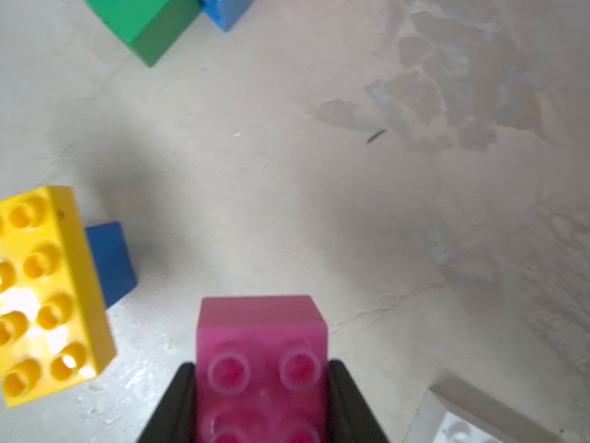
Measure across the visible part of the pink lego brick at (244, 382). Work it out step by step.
Real size ≈ 2.9 cm
Edge pixels: (196, 382), (324, 382)
Apparent size = 324 - 196 = 128 px
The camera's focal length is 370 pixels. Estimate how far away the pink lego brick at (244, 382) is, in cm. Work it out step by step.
Depth = focal length * real size / apparent size = 370 * 2.9 / 128 = 8.4 cm
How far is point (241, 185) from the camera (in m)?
0.189
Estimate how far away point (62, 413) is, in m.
0.182
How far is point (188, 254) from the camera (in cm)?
18.7
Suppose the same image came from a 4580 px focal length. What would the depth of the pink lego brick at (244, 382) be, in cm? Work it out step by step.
Depth = focal length * real size / apparent size = 4580 * 2.9 / 128 = 103.8 cm
